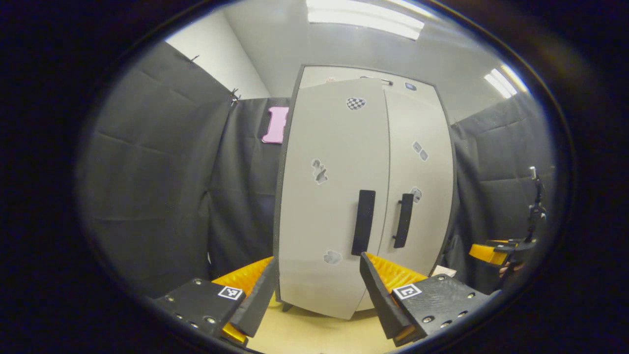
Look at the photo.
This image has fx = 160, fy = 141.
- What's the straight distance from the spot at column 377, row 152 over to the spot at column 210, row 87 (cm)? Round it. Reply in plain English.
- The straight-line distance between the spot at column 377, row 152 and the spot at column 210, row 87 is 126 cm.
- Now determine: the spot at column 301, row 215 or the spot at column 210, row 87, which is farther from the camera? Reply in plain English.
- Of the spot at column 301, row 215 and the spot at column 210, row 87, the one sitting further away is the spot at column 210, row 87.
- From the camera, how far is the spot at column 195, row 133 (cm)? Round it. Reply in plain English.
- The picture puts the spot at column 195, row 133 at a depth of 79 cm.
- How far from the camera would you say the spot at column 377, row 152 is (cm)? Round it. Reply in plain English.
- Looking through the camera, the spot at column 377, row 152 is about 39 cm away.
